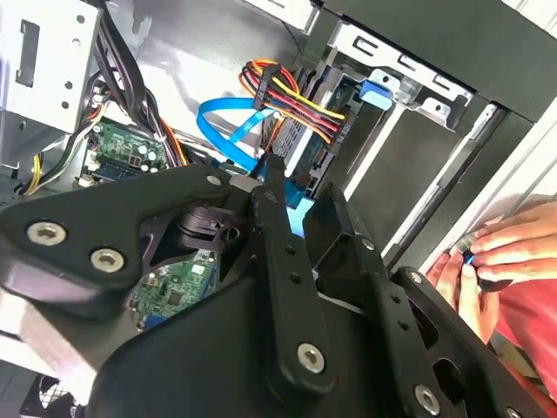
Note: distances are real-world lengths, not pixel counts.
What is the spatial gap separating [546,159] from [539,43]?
30.4cm

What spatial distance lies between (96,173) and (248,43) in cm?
18.6

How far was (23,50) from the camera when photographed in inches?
6.07

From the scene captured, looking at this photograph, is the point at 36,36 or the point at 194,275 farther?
the point at 194,275

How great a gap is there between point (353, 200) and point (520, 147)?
0.721 feet

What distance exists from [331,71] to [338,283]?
14.4 cm

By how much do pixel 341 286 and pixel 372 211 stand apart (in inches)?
7.55

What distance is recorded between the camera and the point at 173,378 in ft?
0.188

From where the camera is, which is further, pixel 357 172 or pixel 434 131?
pixel 434 131

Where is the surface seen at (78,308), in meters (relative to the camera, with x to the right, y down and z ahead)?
(-0.037, 0.019, 0.063)

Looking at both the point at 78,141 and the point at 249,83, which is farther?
the point at 78,141

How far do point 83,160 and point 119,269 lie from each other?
1.016ft

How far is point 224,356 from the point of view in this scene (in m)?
0.065

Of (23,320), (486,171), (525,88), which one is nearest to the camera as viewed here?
(23,320)

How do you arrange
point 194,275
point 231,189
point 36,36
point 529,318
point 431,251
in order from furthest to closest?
point 529,318
point 194,275
point 431,251
point 36,36
point 231,189

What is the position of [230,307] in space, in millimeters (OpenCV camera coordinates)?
(-10, 22, 75)

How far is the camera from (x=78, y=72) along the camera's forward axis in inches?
6.33

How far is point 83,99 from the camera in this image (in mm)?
170

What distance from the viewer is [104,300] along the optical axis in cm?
6.3

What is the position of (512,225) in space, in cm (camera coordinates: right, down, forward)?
(28.3, 2.1, 41.1)

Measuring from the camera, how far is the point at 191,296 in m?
0.428

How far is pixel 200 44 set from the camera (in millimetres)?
306

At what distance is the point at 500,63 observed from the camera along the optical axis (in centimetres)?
16.7
